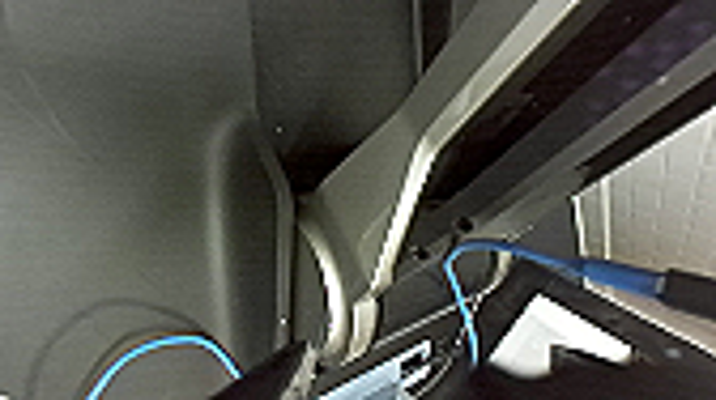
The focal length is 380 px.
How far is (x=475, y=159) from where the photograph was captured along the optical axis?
21.2 centimetres

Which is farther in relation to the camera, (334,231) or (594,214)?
(594,214)

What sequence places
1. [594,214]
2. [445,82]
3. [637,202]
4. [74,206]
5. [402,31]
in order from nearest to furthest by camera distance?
[445,82] < [74,206] < [402,31] < [637,202] < [594,214]

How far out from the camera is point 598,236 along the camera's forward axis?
61.23 inches

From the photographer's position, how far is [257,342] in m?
0.284

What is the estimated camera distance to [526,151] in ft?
0.514

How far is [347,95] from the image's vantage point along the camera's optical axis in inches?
12.93

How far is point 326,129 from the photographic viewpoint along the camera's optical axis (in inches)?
12.73

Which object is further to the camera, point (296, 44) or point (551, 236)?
point (551, 236)

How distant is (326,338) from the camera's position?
24.8cm

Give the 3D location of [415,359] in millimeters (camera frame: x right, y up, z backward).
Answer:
(73, -175, -448)

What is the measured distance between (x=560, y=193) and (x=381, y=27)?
0.700 feet

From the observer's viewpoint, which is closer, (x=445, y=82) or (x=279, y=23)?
(x=445, y=82)

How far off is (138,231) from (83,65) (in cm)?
9.5

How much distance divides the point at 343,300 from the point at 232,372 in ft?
0.386

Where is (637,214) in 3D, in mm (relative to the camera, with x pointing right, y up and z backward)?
(970, -15, -1299)

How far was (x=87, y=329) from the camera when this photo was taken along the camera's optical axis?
0.227 m

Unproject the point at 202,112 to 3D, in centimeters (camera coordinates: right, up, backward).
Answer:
(-9.4, 6.1, -23.8)

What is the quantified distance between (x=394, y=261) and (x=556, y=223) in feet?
4.640

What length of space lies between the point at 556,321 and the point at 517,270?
15.6 centimetres

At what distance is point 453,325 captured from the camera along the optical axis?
48.1 cm

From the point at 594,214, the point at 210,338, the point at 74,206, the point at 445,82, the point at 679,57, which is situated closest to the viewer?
the point at 679,57

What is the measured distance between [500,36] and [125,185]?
210 millimetres
